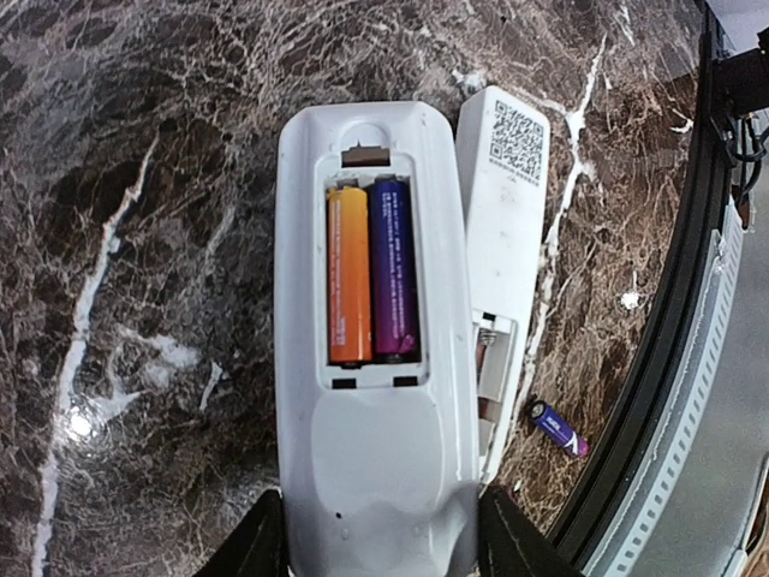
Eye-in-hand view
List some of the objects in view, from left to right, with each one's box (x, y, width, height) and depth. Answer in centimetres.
- orange battery: [328, 186, 44, 178]; 9.7 cm
- purple battery: [369, 180, 50, 182]; 9.7 cm
- purple battery: [527, 400, 62, 57]; 16.1 cm

